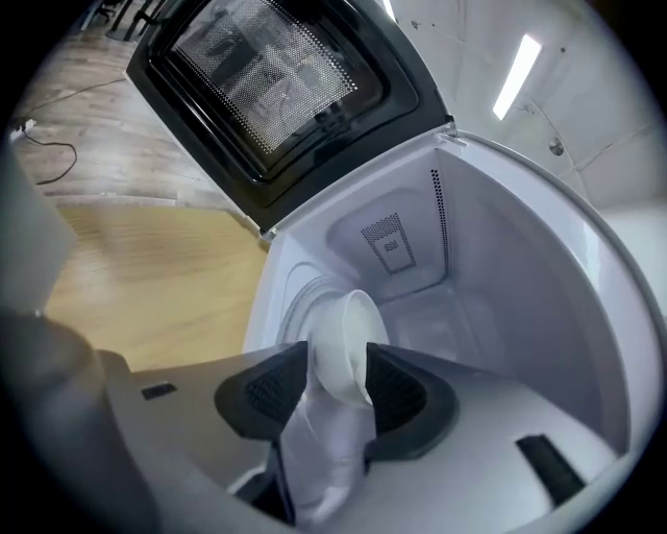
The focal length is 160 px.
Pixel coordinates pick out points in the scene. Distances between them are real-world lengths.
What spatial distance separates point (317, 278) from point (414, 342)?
0.776 feet

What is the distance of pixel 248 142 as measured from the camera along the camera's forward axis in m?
0.128

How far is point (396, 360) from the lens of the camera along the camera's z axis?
69 mm

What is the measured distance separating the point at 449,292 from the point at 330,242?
25.4 centimetres

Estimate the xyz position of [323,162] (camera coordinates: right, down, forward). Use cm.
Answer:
(-1.3, -10.3, 13.7)

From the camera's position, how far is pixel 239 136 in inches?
4.82

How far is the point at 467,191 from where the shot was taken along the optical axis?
0.104 metres

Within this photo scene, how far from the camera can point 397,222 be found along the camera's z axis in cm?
20.7

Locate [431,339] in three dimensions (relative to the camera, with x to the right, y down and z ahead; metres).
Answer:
(0.182, 0.138, 0.261)

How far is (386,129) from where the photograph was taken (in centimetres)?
11.3

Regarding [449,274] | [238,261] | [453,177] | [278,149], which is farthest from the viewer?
[449,274]

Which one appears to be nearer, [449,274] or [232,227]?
[232,227]

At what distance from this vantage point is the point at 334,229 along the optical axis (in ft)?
0.618

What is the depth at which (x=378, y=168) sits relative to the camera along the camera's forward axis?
0.134 metres

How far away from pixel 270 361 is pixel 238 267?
12.8cm

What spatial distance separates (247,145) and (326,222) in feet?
0.407

